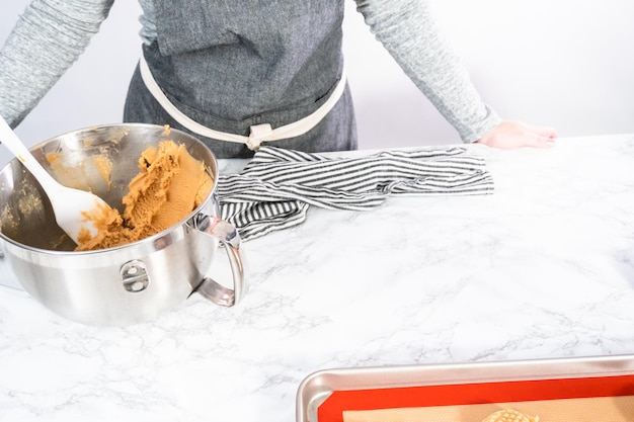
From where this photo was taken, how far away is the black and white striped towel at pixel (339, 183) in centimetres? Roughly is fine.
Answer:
125 centimeters from the camera.
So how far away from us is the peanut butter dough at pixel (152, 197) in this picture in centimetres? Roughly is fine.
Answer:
113 centimeters, roughly.
